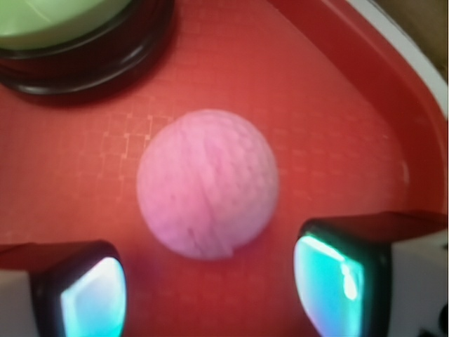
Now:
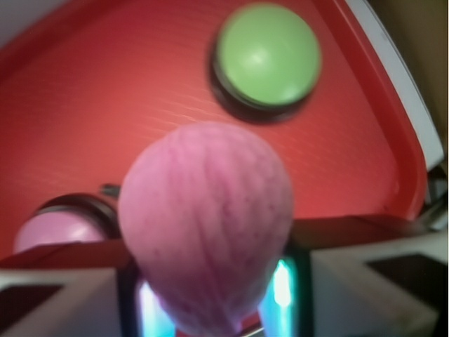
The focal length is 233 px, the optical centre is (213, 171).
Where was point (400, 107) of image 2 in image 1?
[354, 16]
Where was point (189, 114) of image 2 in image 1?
out of view
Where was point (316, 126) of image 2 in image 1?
[205, 87]
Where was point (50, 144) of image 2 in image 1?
out of view
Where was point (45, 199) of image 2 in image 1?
out of view
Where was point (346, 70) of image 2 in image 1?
out of view
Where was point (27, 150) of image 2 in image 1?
out of view
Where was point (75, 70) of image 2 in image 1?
out of view
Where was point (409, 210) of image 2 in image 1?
[441, 212]
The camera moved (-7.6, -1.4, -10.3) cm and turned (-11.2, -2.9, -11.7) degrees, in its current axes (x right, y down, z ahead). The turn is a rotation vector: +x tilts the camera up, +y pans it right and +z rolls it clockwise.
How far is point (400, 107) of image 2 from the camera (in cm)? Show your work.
In image 1: (354, 16)
Lens distortion: too large to triangulate
Depth by eye ≈ 17.7 cm
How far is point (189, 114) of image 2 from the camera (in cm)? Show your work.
In image 1: out of view, so can't triangulate
Depth by eye ≈ 18.6 cm
